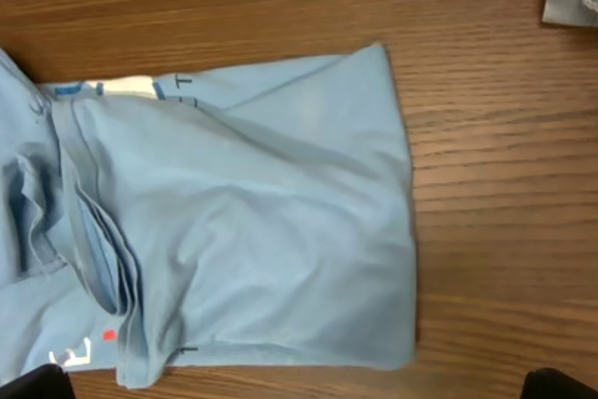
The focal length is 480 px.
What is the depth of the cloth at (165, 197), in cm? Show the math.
True span ≈ 21.5 cm
Edges: (162, 77), (170, 365)
Span in the image = √((170 - 162)² + (365 - 77)²) = 288 px
Distance from the camera = focal length · true span / span in the image = 480 · 21.5 / 288 = 35.8 cm
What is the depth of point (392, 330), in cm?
31.9
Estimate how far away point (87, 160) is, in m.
0.354
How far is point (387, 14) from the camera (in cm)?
32.0
